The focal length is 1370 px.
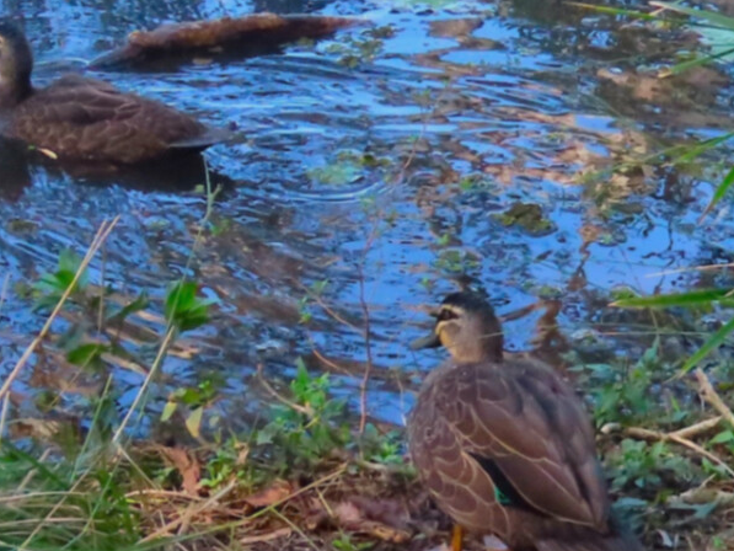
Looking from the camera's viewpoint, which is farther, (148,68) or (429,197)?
(148,68)

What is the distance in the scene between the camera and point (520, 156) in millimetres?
6636

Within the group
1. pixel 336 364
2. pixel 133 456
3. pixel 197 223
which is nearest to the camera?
pixel 133 456

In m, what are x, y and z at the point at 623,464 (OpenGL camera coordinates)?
(0.81, -0.59, -4.39)

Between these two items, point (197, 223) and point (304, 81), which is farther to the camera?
point (304, 81)

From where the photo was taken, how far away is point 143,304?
4120 mm

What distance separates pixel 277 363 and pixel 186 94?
98.8 inches

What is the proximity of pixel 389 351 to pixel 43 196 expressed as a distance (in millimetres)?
2065

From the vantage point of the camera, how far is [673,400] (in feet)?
15.6

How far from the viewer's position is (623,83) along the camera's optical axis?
285 inches

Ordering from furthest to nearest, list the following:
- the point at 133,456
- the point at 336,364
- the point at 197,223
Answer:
the point at 197,223
the point at 336,364
the point at 133,456

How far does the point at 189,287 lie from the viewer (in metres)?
4.06

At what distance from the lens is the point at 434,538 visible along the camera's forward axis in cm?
424

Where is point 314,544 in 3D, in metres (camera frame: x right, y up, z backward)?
(-0.16, -0.79, -4.06)

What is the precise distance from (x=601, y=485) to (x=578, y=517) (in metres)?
0.14

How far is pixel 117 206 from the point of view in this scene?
20.8 ft

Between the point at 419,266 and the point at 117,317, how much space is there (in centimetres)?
200

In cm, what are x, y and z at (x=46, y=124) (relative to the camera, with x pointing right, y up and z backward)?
(-161, 75, -678)

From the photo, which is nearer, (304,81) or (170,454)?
(170,454)

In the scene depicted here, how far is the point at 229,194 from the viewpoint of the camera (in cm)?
640

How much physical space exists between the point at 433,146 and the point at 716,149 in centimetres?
136

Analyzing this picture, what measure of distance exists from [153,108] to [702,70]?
116 inches

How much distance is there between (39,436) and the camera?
454cm
